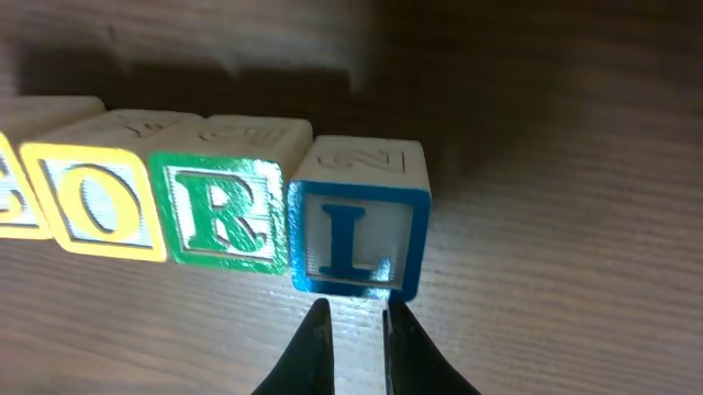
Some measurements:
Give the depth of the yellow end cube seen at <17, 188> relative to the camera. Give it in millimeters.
83 millimeters
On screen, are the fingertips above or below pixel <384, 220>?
below
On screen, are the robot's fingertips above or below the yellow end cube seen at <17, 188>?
below
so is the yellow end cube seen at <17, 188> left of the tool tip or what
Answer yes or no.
yes
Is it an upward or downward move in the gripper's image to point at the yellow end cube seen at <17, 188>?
up
